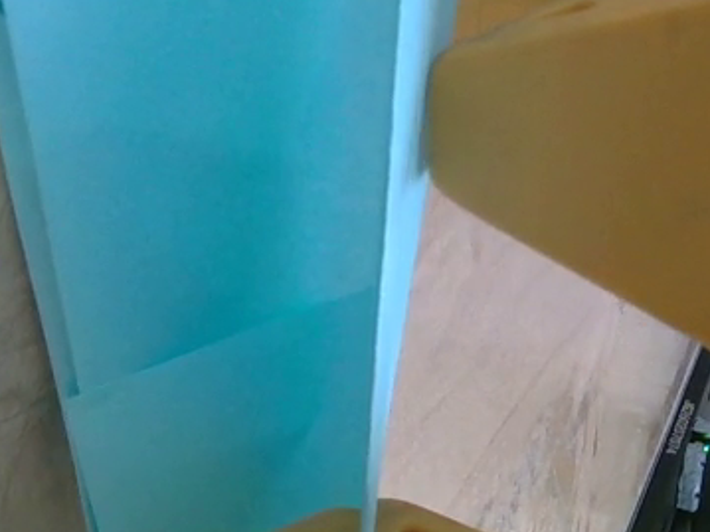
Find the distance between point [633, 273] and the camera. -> ~70 millimetres
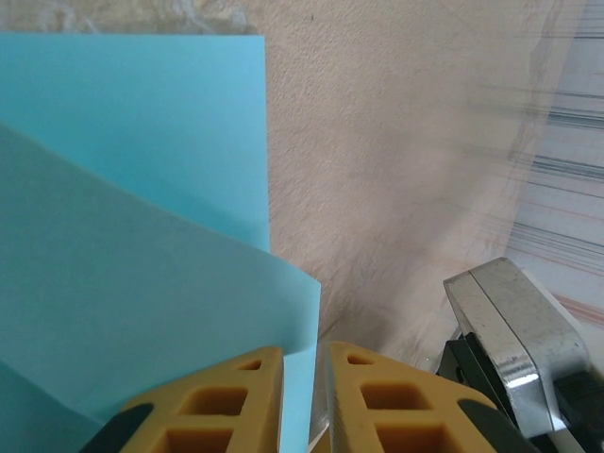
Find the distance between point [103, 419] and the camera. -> ~72 millimetres
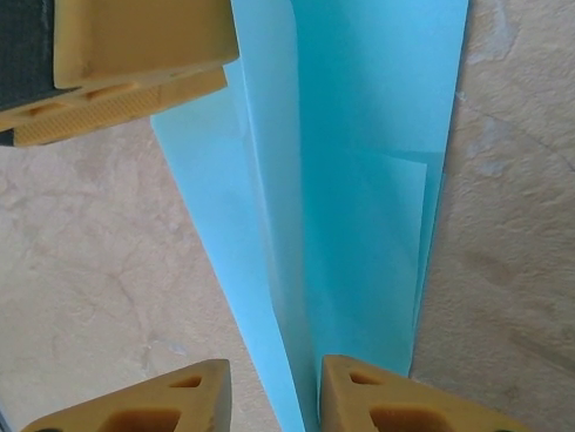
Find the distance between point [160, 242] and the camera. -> ~156 millimetres
